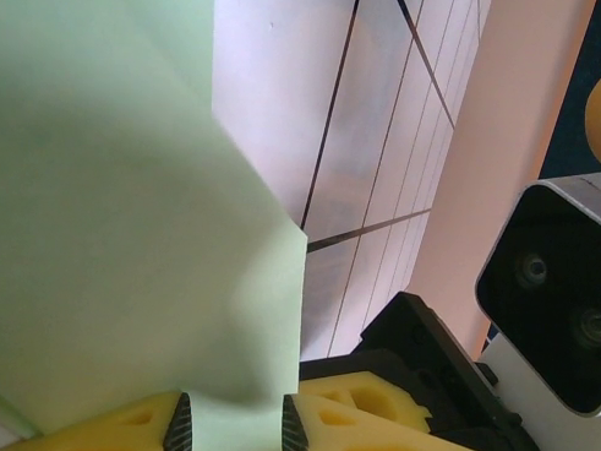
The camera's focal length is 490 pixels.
Give the up/down error between the gripper's forward axis and the thin pale mint-green paper sheet near (50, 205), measured in the wrist camera view. A rough figure will do. Reply in plain English. Answer: You need 5 cm up.
Should the hand be moved left or right to match up with the thin pale mint-green paper sheet near (50, 205)? Reply in plain English. Answer: The answer is left.
